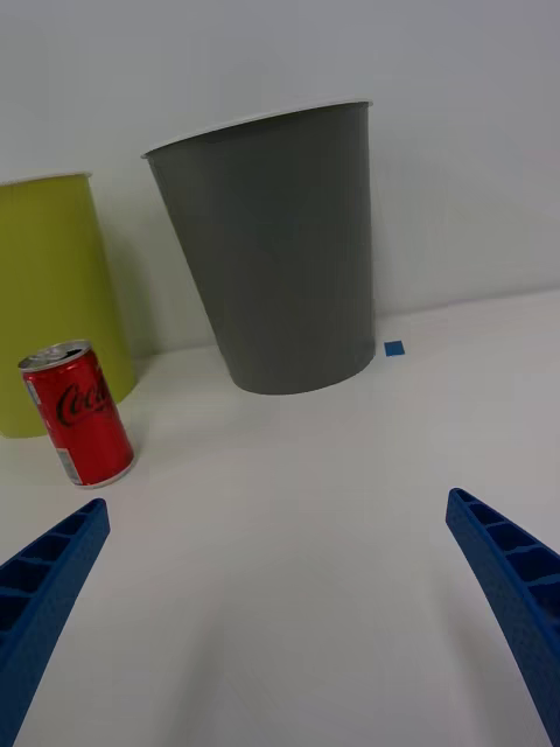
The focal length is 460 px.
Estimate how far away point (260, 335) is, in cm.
40.7
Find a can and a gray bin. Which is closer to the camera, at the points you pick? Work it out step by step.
Can: at (72, 395), depth ≈ 31.9 cm
Gray bin: at (277, 239), depth ≈ 36.1 cm
Depths: 31.9 < 36.1
Answer: can
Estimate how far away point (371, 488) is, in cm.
28.9
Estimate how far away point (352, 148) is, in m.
0.358
